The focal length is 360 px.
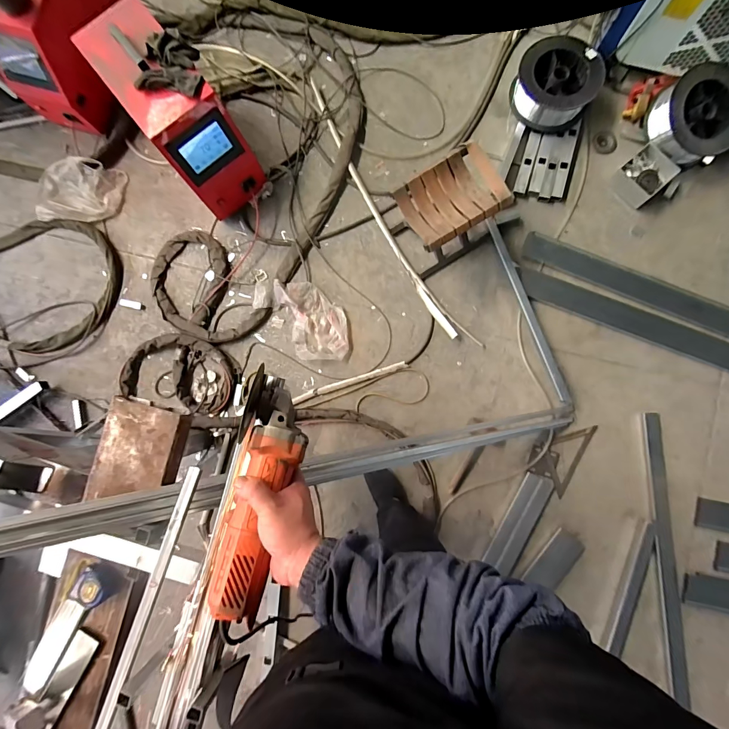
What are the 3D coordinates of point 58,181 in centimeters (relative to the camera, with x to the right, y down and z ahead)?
(-120.1, -71.8, 139.7)

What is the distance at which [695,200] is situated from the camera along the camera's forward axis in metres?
1.330

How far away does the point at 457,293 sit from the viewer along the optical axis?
4.413ft

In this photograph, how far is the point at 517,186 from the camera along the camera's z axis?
4.447ft

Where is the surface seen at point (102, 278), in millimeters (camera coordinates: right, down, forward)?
(-1061, -350, 1442)

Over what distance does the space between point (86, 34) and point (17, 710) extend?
5.358ft

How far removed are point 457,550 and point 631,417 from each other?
2.565 feet

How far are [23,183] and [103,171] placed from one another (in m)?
0.331

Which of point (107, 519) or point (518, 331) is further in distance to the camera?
point (518, 331)

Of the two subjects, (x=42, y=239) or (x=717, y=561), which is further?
(x=42, y=239)

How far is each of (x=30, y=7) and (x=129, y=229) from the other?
70.0 cm

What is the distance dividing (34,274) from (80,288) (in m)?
0.165

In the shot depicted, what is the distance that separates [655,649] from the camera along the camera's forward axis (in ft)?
3.935

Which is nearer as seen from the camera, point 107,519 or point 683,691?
point 107,519

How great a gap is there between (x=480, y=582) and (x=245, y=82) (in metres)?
1.868

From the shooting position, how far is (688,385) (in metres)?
1.275

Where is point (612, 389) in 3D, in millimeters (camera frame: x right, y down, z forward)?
(911, 93, 1307)

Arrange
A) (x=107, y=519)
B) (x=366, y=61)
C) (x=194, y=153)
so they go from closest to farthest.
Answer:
(x=107, y=519)
(x=194, y=153)
(x=366, y=61)

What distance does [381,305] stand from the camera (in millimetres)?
1362

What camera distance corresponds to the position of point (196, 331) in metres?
1.357

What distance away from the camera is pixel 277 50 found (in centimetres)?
143.7

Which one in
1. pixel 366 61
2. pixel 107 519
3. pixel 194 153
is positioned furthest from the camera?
pixel 366 61

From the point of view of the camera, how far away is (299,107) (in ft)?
4.665
